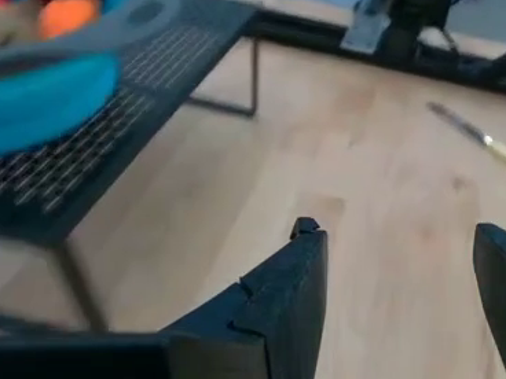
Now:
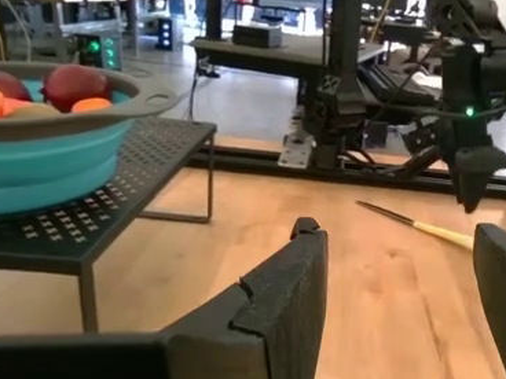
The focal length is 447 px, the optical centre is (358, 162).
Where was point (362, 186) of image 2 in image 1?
[440, 81]
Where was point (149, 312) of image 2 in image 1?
[174, 232]
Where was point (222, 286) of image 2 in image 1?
[256, 206]
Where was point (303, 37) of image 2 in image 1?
out of view
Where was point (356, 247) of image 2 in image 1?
[415, 171]
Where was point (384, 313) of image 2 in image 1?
[432, 269]
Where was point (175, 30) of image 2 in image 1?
out of view
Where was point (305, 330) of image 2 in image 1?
on the gripper
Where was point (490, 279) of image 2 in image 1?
on the gripper
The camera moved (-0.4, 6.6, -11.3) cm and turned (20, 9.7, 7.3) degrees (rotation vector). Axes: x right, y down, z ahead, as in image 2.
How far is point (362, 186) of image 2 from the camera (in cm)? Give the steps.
In image 1: (440, 81)
Lens distortion: small
Corrected for the turn = (440, 81) rotated by (-20, -9.7, -7.3) degrees = (362, 234)
Shift in y = 234 − 186 = 48 px
Pixels from centre = 234 − 162 = 72 px
Depth = (focal length × move down − pixels from centre × move ahead) / shift = (447 × 6.6 − 72 × (-11.3)) / 48 = (2950.2 − (-813.6)) / 48 = 3763.8 / 48 = 78.4 cm
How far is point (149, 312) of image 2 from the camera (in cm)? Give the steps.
In image 1: (174, 232)
Lens distortion: small
Corrected for the turn = (174, 232) rotated by (-20, -9.7, -7.3) degrees = (66, 462)
Shift in y = 462 − 312 = 150 px
Pixels from centre = 462 − 162 = 300 px
Depth = (focal length × move down − pixels from centre × move ahead) / shift = (447 × 6.6 − 300 × (-11.3)) / 150 = (2950.2 − (-3390)) / 150 = 6340.2 / 150 = 42.3 cm
